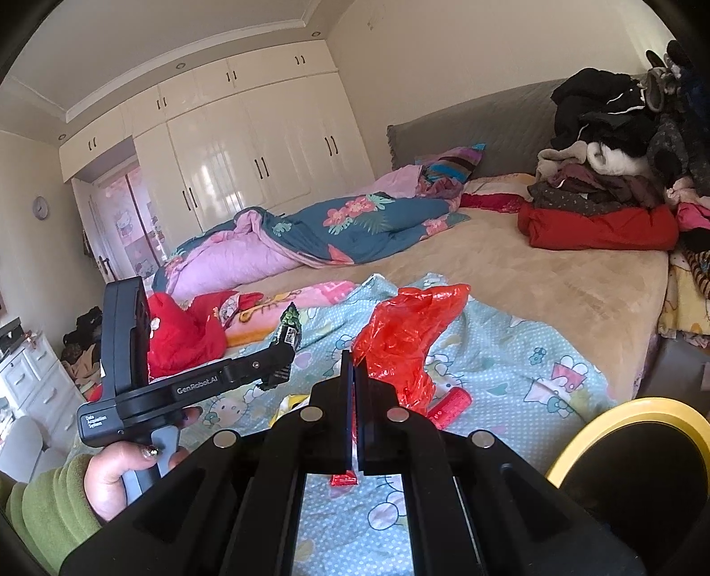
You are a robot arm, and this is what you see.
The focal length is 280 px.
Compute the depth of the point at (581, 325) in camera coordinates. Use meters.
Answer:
0.343 m.
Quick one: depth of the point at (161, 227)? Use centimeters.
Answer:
227.2 cm.
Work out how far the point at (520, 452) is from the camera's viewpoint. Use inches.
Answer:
8.5 in.
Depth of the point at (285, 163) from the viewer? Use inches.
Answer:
104.7 in.
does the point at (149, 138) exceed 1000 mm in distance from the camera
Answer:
Yes.
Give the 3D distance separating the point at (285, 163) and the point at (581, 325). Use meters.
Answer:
2.928 m.
